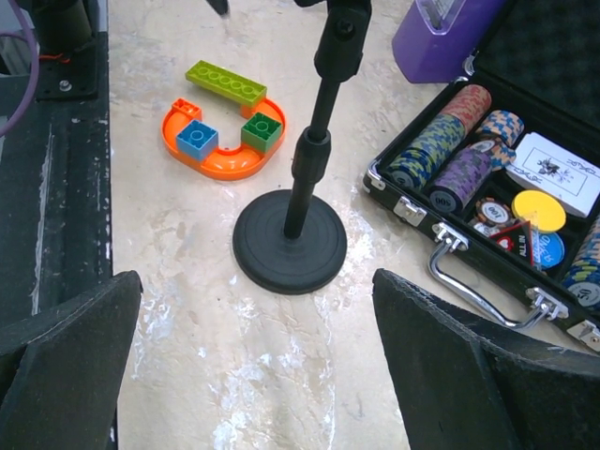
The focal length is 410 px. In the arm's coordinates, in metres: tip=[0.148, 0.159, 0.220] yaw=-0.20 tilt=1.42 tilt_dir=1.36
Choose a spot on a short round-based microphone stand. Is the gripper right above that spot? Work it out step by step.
Short round-based microphone stand: pixel (288, 238)
Going straight down, the gripper lands at: (244, 413)
Offset right in the picture ≈ 0.037 m
Offset up in the picture ≈ 0.148 m
Picture right, in the arm's axes = (cos(yaw), sin(yaw)) = (cos(-0.20), sin(-0.20)) = (0.980, -0.199)
Picture up, in the arm's axes = (-sin(yaw), cos(yaw)) = (0.199, 0.980)
Move = offset right × picture right + offset up × picture up = 0.037 × (0.980, -0.199) + 0.148 × (0.199, 0.980) = (0.066, 0.138) m
Goal = tip + move = (0.148, 0.159) + (0.066, 0.138) = (0.214, 0.297) m
Length of the move = √(0.066² + 0.138²) = 0.153 m
Lined up (within 0.02 m)? 0.153 ≥ 0.02, so no
